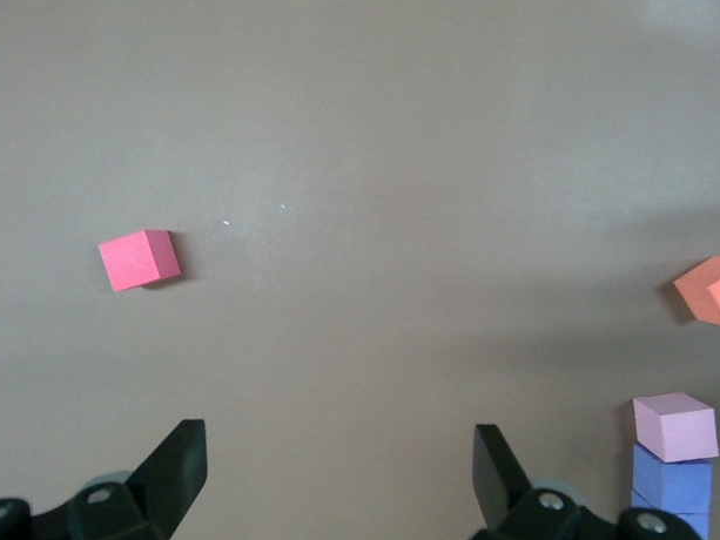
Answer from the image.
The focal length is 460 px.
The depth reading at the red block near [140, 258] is 54.3 cm.
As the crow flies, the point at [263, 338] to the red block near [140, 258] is 17.9 cm.
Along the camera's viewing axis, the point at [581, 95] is 56.4 cm out.
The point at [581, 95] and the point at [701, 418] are 41.3 cm apart.
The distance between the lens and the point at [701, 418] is 51.8 cm.
